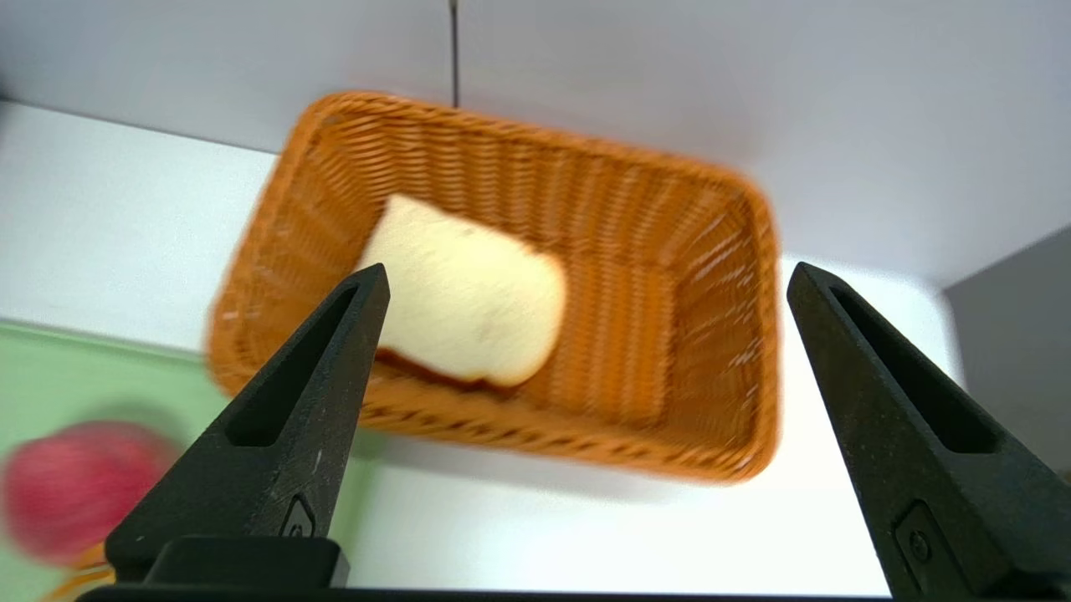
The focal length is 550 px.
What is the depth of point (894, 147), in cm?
31.9
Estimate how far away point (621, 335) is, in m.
0.375
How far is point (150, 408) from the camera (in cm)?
32.4
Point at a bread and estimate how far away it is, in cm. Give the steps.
Position in the image: (478, 287)
Endpoints: (362, 257), (557, 340)
Size in pixels = √((557 - 362)² + (340 - 257)²) = 212 px
Real size ≈ 13.3 cm
Depth = focal length × real size / size in pixels = 550 × 13.3 / 212 = 34.5 cm
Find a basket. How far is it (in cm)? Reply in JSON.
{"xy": [648, 398], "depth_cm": 36.0}
